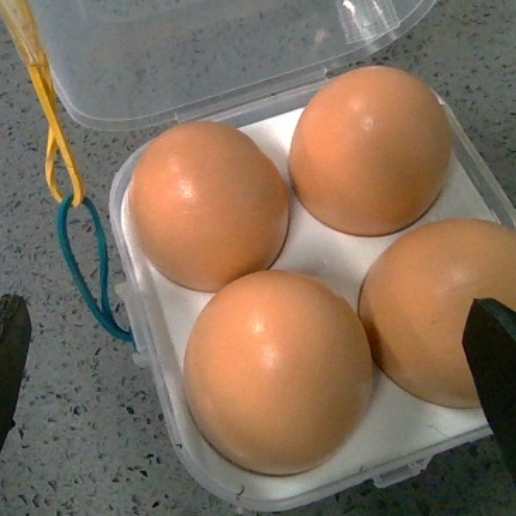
Question: Distance from the jaw tips to the box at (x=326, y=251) along the approach axis?
Answer: 4.4 cm

Question: Shift needed to aim at the egg, excluding any forward motion?
Answer: Right: 1.0 cm, down: 1.8 cm

Question: In this picture, the box is left of the gripper or right?
Answer: Right

